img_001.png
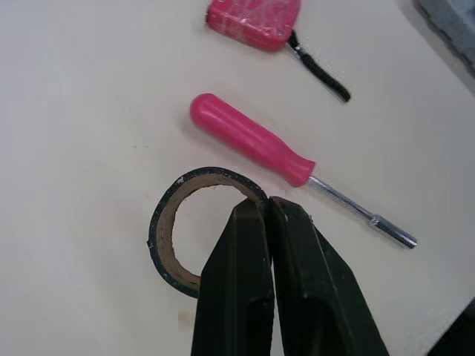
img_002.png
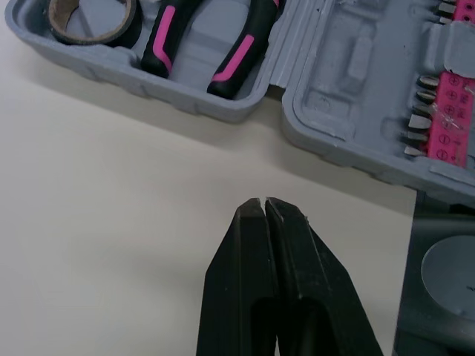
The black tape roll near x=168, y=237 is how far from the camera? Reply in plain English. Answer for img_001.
From the look of it, the black tape roll near x=168, y=237 is 3.7in from the camera.

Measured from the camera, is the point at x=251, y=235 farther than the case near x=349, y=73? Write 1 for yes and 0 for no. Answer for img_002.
0

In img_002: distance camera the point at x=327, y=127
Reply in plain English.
In camera coordinates, the point at x=327, y=127 has a depth of 4.8in.

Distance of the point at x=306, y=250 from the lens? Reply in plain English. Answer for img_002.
The camera is separated from the point at x=306, y=250 by 2.6in.

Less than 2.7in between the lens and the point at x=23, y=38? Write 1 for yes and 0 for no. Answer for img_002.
0

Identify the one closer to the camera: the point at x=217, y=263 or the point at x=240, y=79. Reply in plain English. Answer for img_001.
When the point at x=217, y=263 and the point at x=240, y=79 are compared by distance to the camera, the closer is the point at x=217, y=263.

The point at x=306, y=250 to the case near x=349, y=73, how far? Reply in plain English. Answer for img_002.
The estimated distance from the case near x=349, y=73 to the point at x=306, y=250 is 4.2in.

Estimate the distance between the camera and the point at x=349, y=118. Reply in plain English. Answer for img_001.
Looking through the camera, the point at x=349, y=118 is about 8.5in away.

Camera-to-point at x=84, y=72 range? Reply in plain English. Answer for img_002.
The point at x=84, y=72 is at a depth of 5.3in.

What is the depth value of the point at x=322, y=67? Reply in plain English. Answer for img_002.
The picture puts the point at x=322, y=67 at a depth of 5.7in.

